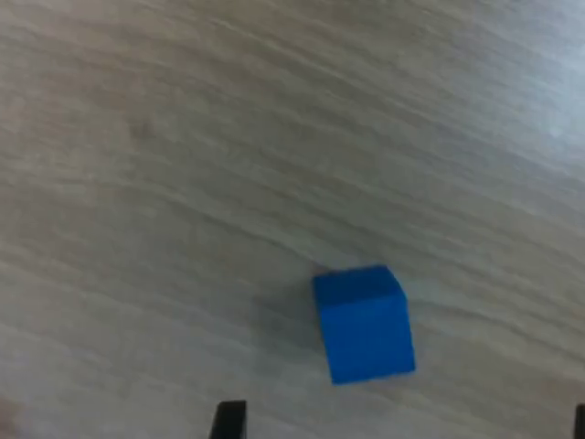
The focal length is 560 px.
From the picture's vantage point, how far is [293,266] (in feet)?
0.605

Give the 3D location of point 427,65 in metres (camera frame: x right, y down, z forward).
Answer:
(0.041, -0.048, 0.171)

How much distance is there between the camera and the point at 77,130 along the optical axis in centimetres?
17.0

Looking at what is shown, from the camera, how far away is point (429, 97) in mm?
174

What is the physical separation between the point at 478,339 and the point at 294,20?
4.81 inches

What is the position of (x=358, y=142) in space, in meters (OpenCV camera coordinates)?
(0.021, -0.025, 0.176)

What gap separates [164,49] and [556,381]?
17.3 centimetres

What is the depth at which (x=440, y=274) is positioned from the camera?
0.188 metres

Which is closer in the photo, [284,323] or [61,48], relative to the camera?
[61,48]

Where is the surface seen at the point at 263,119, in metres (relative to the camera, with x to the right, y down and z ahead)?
(-0.009, -0.031, 0.172)

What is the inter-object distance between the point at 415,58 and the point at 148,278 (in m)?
0.109

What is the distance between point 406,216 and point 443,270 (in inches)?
0.91

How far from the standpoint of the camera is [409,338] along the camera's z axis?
163mm

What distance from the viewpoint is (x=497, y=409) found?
202 mm

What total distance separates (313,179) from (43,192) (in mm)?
84

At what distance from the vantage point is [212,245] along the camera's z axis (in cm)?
18.1

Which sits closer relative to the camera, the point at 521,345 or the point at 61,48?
the point at 61,48

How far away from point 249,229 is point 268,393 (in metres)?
0.060

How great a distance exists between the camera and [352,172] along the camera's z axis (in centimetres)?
17.8

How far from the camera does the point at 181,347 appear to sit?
189 mm

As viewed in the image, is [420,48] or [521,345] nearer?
[420,48]
